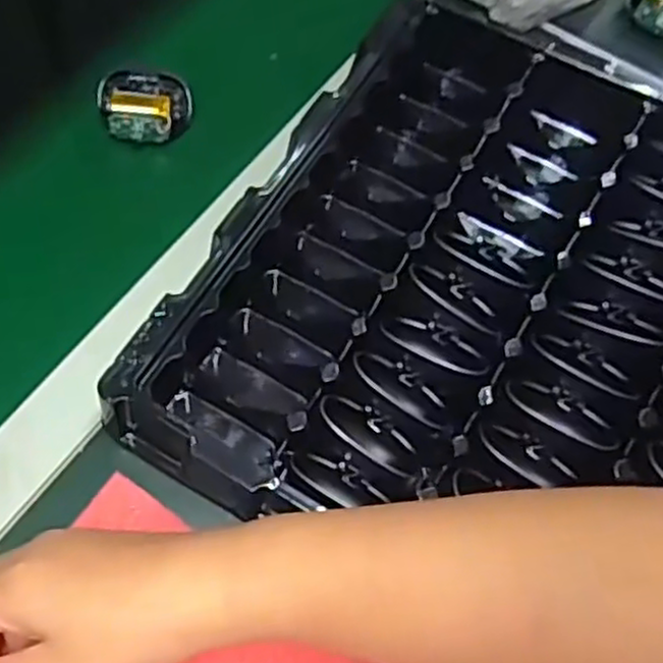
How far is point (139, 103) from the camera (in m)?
0.458
